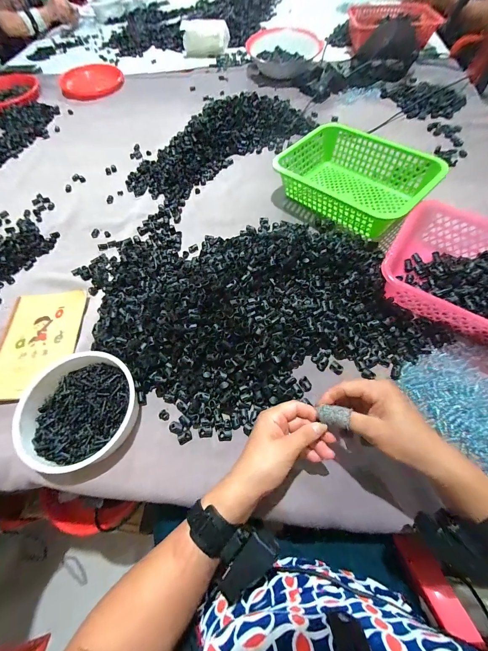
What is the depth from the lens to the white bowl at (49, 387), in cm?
40.9
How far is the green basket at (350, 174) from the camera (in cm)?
60.0
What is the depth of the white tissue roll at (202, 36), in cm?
107.5
